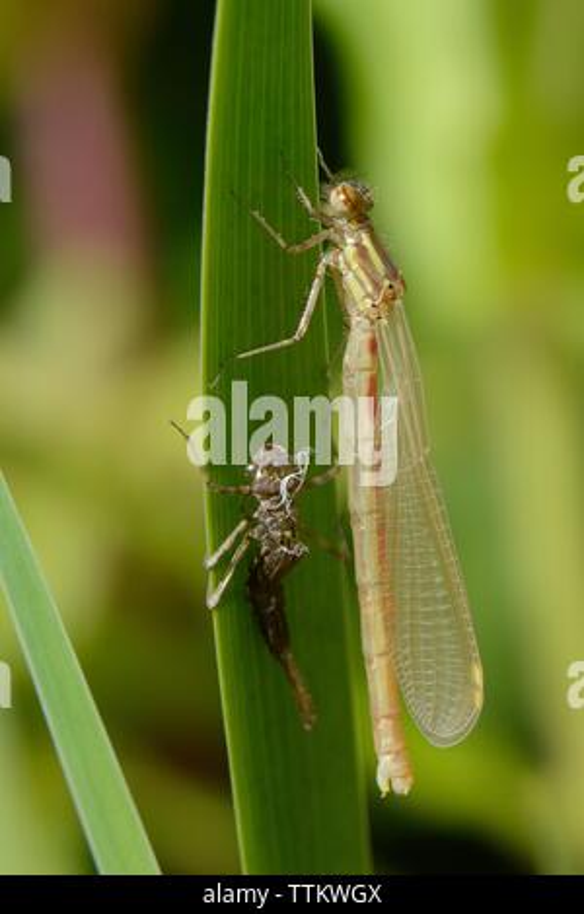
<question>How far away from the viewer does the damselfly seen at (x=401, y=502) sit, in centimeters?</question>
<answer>9.4 centimeters.</answer>
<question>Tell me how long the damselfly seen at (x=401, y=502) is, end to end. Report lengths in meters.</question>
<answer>0.034 meters.</answer>
